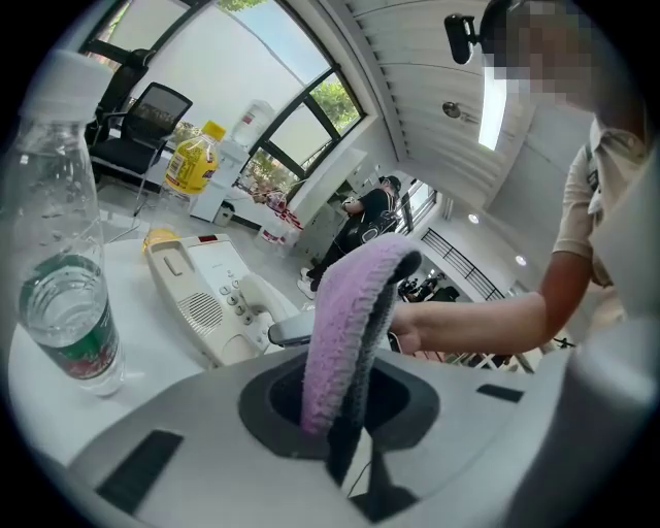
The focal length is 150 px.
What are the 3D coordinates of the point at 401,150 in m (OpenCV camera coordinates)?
(1.415, -2.313, 2.528)

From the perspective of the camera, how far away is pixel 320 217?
220.5cm

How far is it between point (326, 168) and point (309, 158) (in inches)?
13.66

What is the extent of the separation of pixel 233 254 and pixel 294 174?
8.076 ft

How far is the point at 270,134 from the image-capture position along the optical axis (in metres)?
1.595

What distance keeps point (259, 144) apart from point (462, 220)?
28.202ft

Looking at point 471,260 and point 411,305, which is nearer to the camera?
point 411,305

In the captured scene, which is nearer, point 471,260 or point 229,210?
point 229,210

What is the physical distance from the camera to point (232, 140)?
43.42 inches

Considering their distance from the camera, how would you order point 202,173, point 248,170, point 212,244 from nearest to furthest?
point 202,173 → point 212,244 → point 248,170

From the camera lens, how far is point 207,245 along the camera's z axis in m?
0.217

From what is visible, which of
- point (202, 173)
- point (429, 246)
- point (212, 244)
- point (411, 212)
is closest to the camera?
point (202, 173)

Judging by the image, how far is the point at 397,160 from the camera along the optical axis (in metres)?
2.769

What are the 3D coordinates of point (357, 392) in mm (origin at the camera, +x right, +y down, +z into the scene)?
(15, 73, 74)

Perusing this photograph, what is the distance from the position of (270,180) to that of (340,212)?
118.7cm

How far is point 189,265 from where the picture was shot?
17.4 centimetres

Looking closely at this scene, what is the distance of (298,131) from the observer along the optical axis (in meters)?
1.790

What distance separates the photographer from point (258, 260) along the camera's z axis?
1691 millimetres

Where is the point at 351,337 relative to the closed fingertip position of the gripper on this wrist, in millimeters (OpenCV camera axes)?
(2, -17, -36)

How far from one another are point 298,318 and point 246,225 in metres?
2.302

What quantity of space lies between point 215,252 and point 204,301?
0.093 metres

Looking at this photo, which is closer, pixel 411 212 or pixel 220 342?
pixel 220 342

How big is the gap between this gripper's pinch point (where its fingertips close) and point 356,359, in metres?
0.037

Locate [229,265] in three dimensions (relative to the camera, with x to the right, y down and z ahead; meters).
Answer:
(-0.174, 0.000, 0.239)

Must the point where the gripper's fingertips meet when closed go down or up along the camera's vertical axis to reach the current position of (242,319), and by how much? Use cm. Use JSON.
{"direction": "down", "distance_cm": 2.5}

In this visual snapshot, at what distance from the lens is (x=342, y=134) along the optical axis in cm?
209.5

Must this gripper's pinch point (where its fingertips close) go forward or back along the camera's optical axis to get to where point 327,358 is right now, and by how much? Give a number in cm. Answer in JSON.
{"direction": "back", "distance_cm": 3.6}
